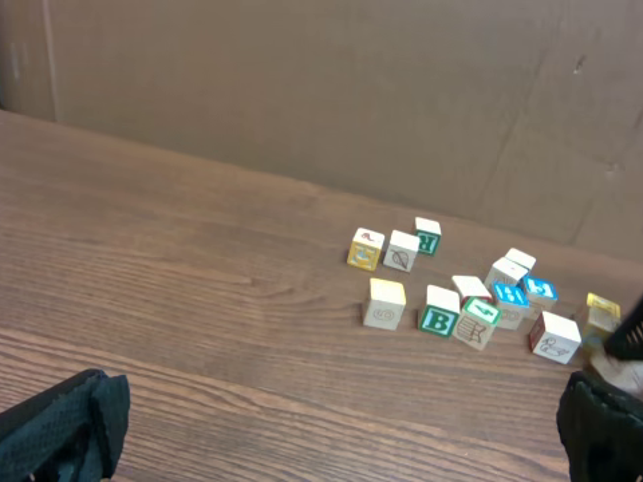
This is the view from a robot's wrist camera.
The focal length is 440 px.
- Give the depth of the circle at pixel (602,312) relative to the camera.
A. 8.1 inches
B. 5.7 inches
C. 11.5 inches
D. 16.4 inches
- D
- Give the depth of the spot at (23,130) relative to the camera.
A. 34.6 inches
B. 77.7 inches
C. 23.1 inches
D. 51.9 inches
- C
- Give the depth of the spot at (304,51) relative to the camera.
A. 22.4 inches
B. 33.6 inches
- A
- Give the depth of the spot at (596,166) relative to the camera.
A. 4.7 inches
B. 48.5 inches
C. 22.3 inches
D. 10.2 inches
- C
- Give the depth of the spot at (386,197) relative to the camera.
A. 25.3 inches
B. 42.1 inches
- A
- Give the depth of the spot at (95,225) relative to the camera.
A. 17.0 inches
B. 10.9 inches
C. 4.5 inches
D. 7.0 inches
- A
